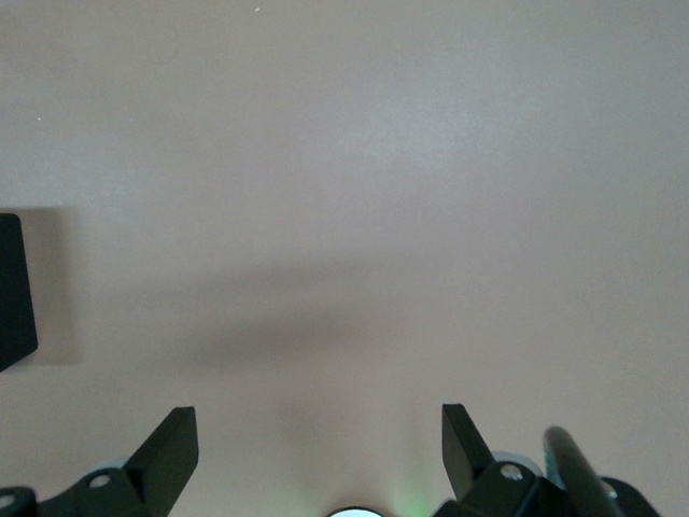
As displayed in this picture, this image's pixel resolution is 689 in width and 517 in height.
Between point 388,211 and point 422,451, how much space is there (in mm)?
389

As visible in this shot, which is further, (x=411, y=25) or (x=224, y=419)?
(x=224, y=419)

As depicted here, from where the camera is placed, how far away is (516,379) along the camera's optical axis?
0.639 meters

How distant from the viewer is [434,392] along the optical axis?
25.55 inches

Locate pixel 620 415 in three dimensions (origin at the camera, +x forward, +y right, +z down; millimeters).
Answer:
(641, 425, 241)

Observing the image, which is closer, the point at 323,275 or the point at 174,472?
the point at 174,472

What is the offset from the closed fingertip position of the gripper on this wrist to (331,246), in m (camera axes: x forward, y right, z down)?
(0.453, -0.013, -0.080)

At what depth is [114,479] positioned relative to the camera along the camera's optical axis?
10.5 cm

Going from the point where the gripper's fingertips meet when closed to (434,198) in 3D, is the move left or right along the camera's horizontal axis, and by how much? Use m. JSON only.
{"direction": "right", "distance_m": 0.136}

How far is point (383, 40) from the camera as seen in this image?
564 millimetres

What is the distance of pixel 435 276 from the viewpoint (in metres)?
0.617

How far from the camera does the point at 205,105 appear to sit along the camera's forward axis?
23.24 inches

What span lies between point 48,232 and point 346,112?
1.598 feet

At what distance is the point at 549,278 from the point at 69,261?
72.9cm

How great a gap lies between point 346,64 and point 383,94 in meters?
0.066

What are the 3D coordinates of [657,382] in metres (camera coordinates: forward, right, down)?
(0.629, 0.473, 0.187)

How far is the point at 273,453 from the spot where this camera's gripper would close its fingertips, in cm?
58.8

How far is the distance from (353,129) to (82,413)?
63.4 centimetres

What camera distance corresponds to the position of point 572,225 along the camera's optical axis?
595mm

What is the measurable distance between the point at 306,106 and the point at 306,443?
1.711ft

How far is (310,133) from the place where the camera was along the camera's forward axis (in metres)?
0.590

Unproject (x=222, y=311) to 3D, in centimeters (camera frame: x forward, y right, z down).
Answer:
(64.2, -19.3, 8.0)

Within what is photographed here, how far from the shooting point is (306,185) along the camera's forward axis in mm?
603

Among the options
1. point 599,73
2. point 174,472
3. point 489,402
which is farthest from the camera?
point 489,402

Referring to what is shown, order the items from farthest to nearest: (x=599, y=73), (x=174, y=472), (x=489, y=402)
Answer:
(x=489, y=402)
(x=599, y=73)
(x=174, y=472)

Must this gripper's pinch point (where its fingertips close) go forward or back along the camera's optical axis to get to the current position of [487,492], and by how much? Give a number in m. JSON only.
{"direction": "back", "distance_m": 0.067}

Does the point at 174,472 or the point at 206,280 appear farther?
the point at 206,280
